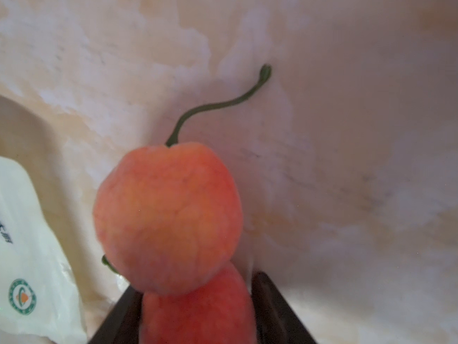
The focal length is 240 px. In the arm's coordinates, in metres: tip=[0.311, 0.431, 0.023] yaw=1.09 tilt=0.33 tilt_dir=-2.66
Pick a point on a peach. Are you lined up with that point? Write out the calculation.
Peach: at (197, 328)
Spot straight below the gripper: (197, 287)
Error right in the image ≈ 0.007 m
Error up in the image ≈ 0.011 m (measured in the arm's xy plane; from this camera angle, the point appears below the landing spot)
Image right, in the arm's axes = (cos(yaw), sin(yaw)) = (cos(1.09), sin(1.09)) = (0.462, 0.887)
Image up, in the arm's axes = (-sin(yaw), cos(yaw)) = (-0.887, 0.462)
Move = error right × image right + error up × image up = 0.007 × (0.462, 0.887) + 0.011 × (-0.887, 0.462) = (-0.007, 0.011) m
New position = tip + move = (0.311, 0.431) + (-0.007, 0.011) = (0.304, 0.442) m
Distance to move = √((-0.007)² + 0.011²) = 0.013 m
Lined up (within 0.02 m)? 0.013 < 0.02, so yes
